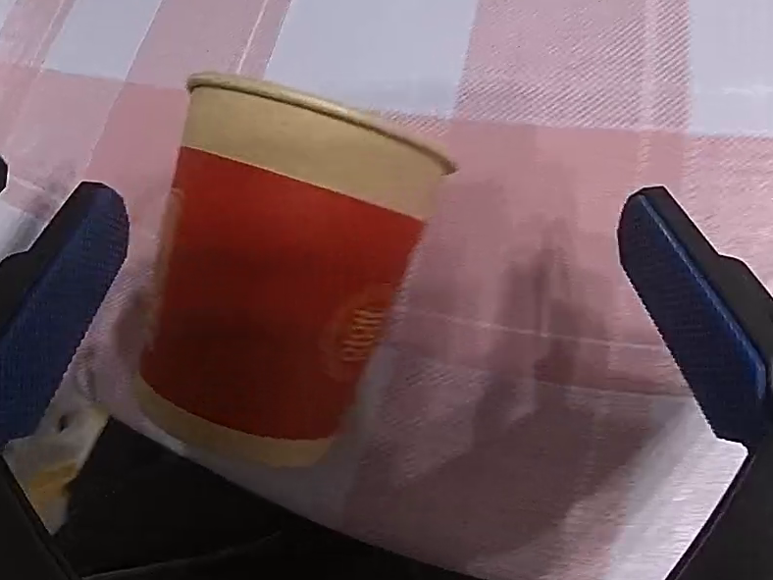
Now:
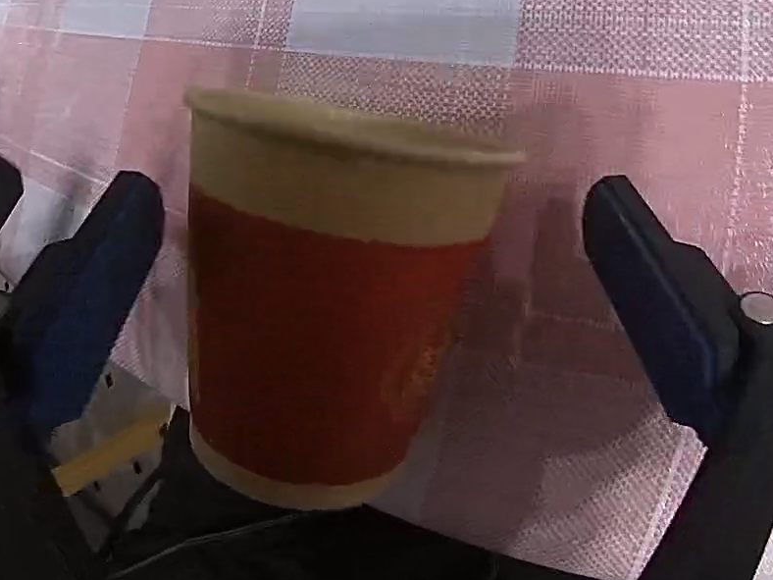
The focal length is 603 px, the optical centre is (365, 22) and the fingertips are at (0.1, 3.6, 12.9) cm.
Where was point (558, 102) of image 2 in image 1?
[487, 146]
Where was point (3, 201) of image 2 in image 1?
out of view
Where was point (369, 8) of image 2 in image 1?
[333, 67]
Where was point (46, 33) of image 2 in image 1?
[29, 68]
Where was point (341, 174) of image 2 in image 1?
[318, 127]
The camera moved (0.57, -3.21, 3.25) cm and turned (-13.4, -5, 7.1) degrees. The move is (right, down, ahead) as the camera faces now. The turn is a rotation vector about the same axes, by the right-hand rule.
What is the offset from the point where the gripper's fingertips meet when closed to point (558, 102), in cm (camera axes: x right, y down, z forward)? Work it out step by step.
Match in image 1: (487, 146)
Lens distortion: small
Corrected for the turn = (487, 146) rotated by (13.4, 5, -7.1) degrees = (546, -15)
Shift in y = -15 − 102 = -117 px
Pixels from centre = -15 − 22 = -37 px
Depth = (focal length × move down − pixels from centre × move ahead) ÷ shift = (603 × (-3.21) − (-37) × 3.25) ÷ (-117) = (-1935.63 − (-120.25)) ÷ (-117) = -1815.38 ÷ (-117) = 15.5 cm
Right of the camera ≈ 5.2 cm
Down from the camera ≈ 2.2 cm
Offset = (right, down, depth) − fingertips = (5.2, 2.2, 15.5) − (0.1, 3.6, 12.9) = (5.1, -1.4, 2.6) cm
Would the fingertips close on that exact spot? no
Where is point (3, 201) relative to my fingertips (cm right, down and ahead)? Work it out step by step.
Match in image 1: out of view, so can't triangulate
Depth ≈ 17.1 cm
Right of the camera ≈ -12.3 cm
Down from the camera ≈ 6.1 cm
Offset = (right, down, depth) − fingertips = (-12.3, 6.1, 17.1) − (0.1, 3.6, 12.9) = (-12.4, 2.5, 4.2) cm
Would the fingertips close on that exact spot? no
